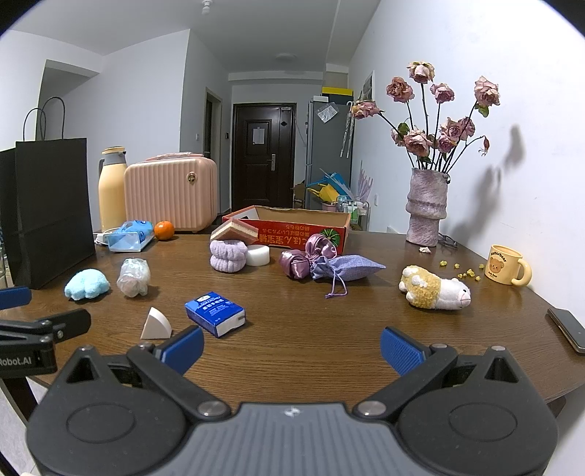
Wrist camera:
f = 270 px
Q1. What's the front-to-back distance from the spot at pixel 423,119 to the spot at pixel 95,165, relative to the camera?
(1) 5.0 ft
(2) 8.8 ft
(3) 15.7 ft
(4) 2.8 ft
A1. 1

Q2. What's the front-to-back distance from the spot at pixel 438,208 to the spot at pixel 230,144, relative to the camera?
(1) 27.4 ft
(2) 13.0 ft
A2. 2

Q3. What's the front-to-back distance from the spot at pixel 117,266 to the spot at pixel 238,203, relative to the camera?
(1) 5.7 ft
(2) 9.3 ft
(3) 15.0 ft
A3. 3

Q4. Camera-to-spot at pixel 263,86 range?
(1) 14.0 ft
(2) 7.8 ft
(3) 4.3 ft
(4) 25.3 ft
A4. 1

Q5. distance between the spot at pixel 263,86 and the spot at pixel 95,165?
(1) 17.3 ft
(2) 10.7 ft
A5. 2

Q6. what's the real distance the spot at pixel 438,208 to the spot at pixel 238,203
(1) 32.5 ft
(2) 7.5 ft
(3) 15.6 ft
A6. 3

